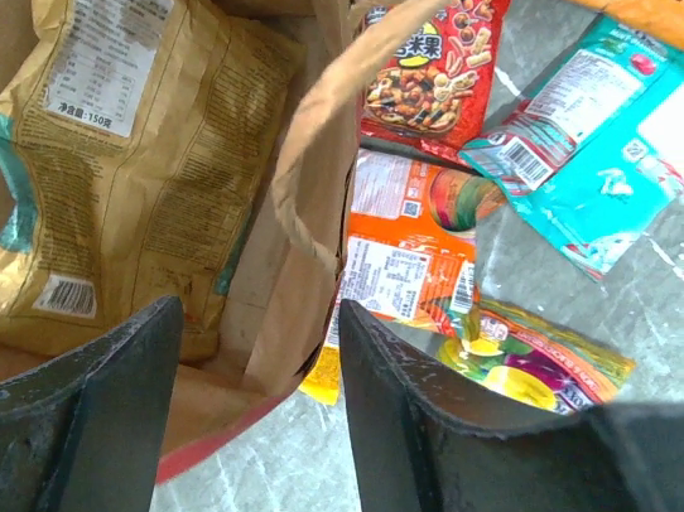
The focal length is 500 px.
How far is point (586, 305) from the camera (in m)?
0.377
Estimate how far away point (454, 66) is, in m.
0.363
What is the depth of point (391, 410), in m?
0.088
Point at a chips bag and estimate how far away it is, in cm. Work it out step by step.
Position in the image: (528, 360)
Endpoints: (478, 337), (614, 396)
Apparent span = √((614 - 478)² + (396 - 337)²) = 148 px
Real span ≈ 10.4 cm
Distance = focal length · real span / apparent span = 500 · 10.4 / 148 = 35.1 cm
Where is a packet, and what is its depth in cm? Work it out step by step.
Position in the image: (587, 158)
Endpoints: (547, 81), (669, 201)
Apparent span = √((669 - 547)² + (201 - 81)²) = 171 px
Real span ≈ 11.7 cm
Distance = focal length · real span / apparent span = 500 · 11.7 / 171 = 34.2 cm
